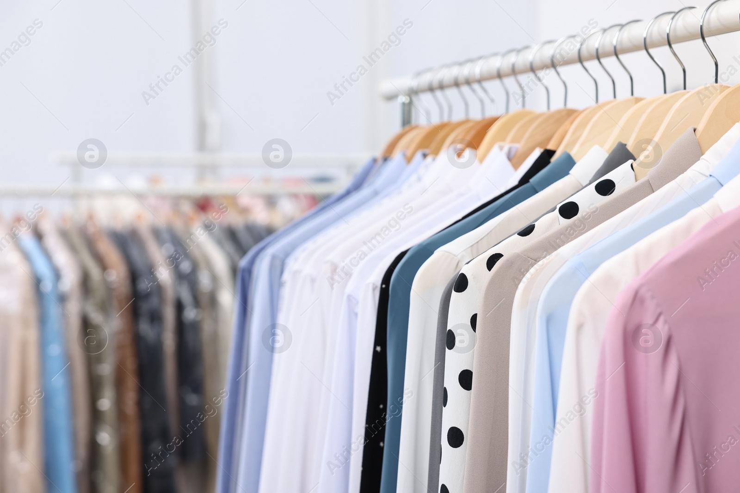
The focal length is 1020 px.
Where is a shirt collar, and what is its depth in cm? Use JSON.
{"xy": [675, 160], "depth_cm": 110.5}
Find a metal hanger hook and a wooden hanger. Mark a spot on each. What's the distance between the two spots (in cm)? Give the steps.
Metal hanger hook: at (671, 45), depth ≈ 125.0 cm
Wooden hanger: at (680, 122), depth ≈ 118.4 cm
Difference in the image plane ≈ 10.2 cm
Depth difference = 125.0 - 118.4 = 6.6 cm
Straight-line distance = sqrt(difference in the image plane^2 + depth difference^2) = sqrt(10.2^2 + 6.6^2) = 12.1 cm
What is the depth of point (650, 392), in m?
0.953
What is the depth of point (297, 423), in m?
1.440
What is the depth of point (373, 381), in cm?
128.6
